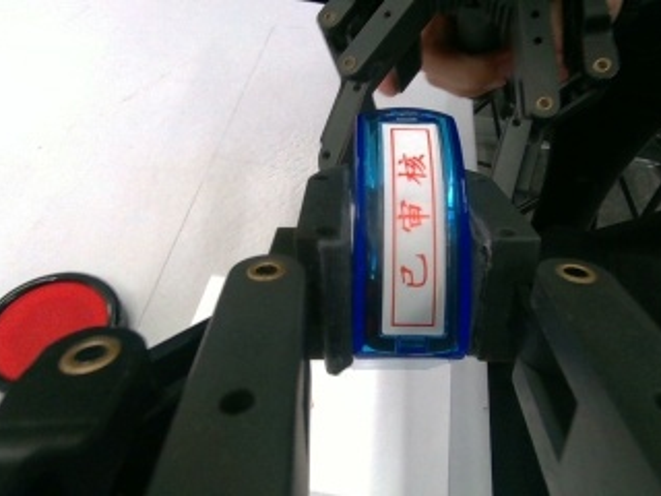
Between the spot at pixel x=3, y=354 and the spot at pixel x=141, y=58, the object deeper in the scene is the spot at pixel x=141, y=58.
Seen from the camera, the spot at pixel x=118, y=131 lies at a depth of 34.6 centimeters.
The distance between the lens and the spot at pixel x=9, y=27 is 41.3 centimeters.
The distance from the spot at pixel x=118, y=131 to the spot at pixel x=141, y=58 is 9.4 centimeters.
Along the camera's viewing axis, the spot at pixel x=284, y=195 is 31.9 centimeters out.
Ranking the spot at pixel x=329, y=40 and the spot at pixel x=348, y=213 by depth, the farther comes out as the spot at pixel x=329, y=40.
